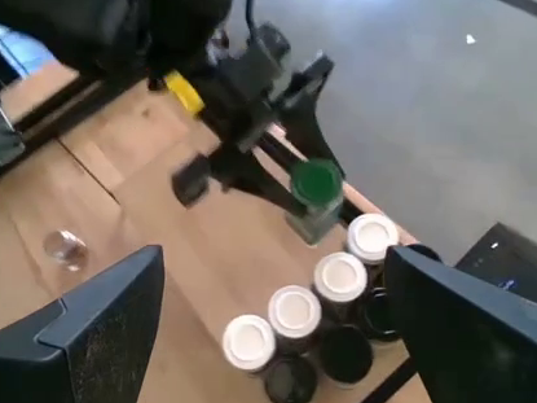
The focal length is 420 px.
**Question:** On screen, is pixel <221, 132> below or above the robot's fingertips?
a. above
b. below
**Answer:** a

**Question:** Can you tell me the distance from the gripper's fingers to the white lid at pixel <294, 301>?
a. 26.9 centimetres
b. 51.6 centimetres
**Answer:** a

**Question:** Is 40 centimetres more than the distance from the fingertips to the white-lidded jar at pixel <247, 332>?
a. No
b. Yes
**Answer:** b

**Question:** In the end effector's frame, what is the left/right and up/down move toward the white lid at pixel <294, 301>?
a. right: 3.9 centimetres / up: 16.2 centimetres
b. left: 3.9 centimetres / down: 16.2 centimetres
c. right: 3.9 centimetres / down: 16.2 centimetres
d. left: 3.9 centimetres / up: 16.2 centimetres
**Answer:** c

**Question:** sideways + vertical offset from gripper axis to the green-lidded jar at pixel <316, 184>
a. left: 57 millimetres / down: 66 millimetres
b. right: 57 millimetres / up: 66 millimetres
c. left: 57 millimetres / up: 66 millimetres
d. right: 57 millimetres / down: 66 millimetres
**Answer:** d

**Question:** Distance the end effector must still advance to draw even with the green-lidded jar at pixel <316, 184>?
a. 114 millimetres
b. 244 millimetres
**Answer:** b

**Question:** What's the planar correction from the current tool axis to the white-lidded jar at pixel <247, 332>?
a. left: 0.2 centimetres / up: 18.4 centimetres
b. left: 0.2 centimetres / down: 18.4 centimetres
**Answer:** b

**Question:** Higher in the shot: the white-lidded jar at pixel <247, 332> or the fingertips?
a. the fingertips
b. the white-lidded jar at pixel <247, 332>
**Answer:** a

